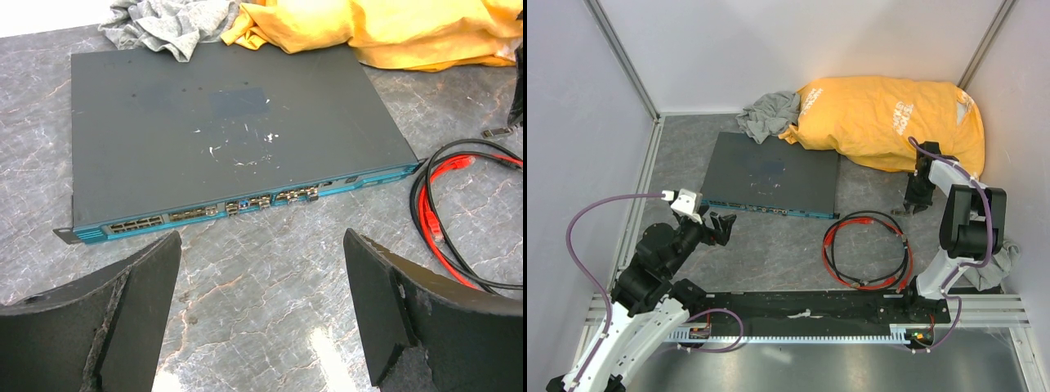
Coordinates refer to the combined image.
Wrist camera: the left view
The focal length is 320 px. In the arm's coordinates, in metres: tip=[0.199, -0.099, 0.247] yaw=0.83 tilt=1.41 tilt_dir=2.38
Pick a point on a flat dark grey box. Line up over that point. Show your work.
Flat dark grey box: pixel (229, 122)
Spot straight below the gripper: (241, 322)
Offset right in the image: about -0.027 m
Offset up in the image: about 0.248 m
Image right, in the arm's axes = (cos(yaw), sin(yaw)) = (cos(0.83), sin(0.83)) = (0.675, 0.738)
Image up, in the arm's axes = (-sin(yaw), cos(yaw)) = (-0.738, 0.675)
Move = offset right * image right + offset up * image up = -0.027 * (0.675, 0.738) + 0.248 * (-0.738, 0.675) = (-0.201, 0.147) m
Goal = tip + move = (0.199, -0.099) + (-0.201, 0.147) = (-0.002, 0.048) m
Distance to move = sqrt((-0.201)^2 + 0.147^2) = 0.249 m
Lined up before the move (within 0.02 m)? 0.249 >= 0.02, so no
